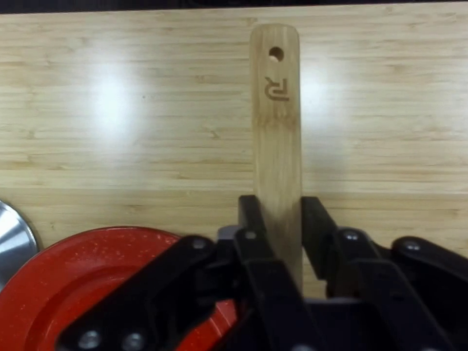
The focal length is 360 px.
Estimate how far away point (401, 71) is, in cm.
29.4
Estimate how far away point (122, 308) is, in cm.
9.0
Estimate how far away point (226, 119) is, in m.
0.304
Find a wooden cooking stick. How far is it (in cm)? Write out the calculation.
Pixel: (275, 43)
Endpoints: (253, 156), (301, 155)
Size in the image = √((301 - 253)² + (156 - 155)²) = 48 px
Real size ≈ 2.1 cm
Depth = focal length × real size / size in the image = 360 × 2.1 / 48 = 15.8 cm
